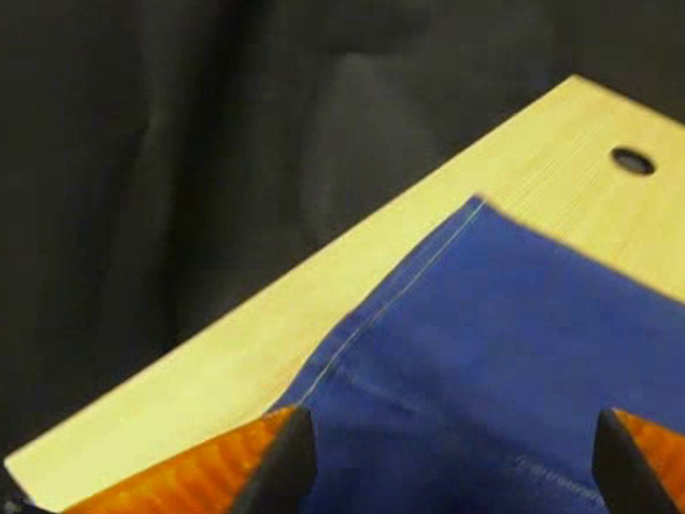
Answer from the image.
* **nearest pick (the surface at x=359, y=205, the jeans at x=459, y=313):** The jeans at x=459, y=313.
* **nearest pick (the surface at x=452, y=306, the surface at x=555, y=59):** The surface at x=452, y=306.
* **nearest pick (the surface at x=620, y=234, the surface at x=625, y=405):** The surface at x=625, y=405.
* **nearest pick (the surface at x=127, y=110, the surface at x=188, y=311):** The surface at x=127, y=110.
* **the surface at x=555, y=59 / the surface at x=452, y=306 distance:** 21 inches.
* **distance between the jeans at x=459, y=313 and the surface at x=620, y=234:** 8 inches.
